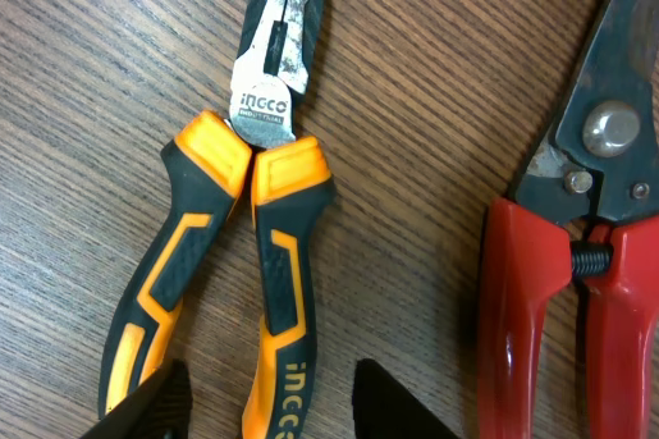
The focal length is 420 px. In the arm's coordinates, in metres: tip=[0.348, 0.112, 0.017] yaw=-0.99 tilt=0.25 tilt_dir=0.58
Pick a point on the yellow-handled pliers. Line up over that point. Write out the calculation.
Yellow-handled pliers: pixel (207, 155)
Where the gripper would land: (272, 359)
Gap right in the image ≈ -0.015 m
Gap up in the image ≈ 0.050 m
Image right, in the arm's axes = (cos(yaw), sin(yaw)) = (cos(-0.99), sin(-0.99)) = (0.549, -0.836)
Image up, in the arm's axes = (-sin(yaw), cos(yaw)) = (0.836, 0.549)
Move = gap right × image right + gap up × image up = -0.015 × (0.549, -0.836) + 0.050 × (0.836, 0.549) = (0.034, 0.040) m
Goal = tip + move = (0.348, 0.112) + (0.034, 0.040) = (0.382, 0.152) m
Length of the move = √(0.034² + 0.040²) = 0.052 m
Lined up before the move (within 0.02 m)? 0.052 ≥ 0.02, so no
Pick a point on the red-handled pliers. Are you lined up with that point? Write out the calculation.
Red-handled pliers: pixel (591, 178)
Where the gripper would land: (272, 359)
Gap right in the image ≈ 0.080 m
Gap up in the image ≈ 0.046 m
Image right, in the arm's axes = (cos(yaw), sin(yaw)) = (cos(-0.99), sin(-0.99)) = (0.549, -0.836)
Image up, in the arm's axes = (-sin(yaw), cos(yaw)) = (0.836, 0.549)
Move = gap right × image right + gap up × image up = 0.080 × (0.549, -0.836) + 0.046 × (0.836, 0.549) = (0.082, -0.042) m
Goal = tip + move = (0.348, 0.112) + (0.082, -0.042) = (0.430, 0.070) m
Length of the move = √(0.082² + (-0.042)²) = 0.092 m
Lined up (within 0.02 m)? 0.092 ≥ 0.02, so no
